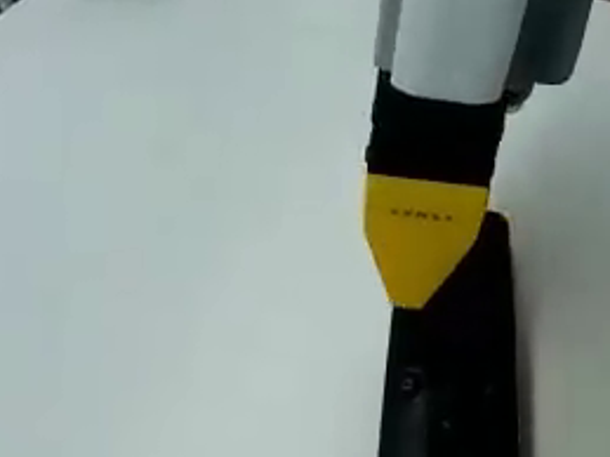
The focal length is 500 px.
the camera and the point at (x=283, y=50) less than 700 millimetres apart? yes
i need the depth for the point at (x=578, y=323) Somewhere near 137 millimetres.
how far away is the point at (x=552, y=166) from the camera in this shot That's 186 millimetres.
Tell which is farther away: the point at (x=363, y=144) or the point at (x=531, y=401). The point at (x=363, y=144), I'd say.
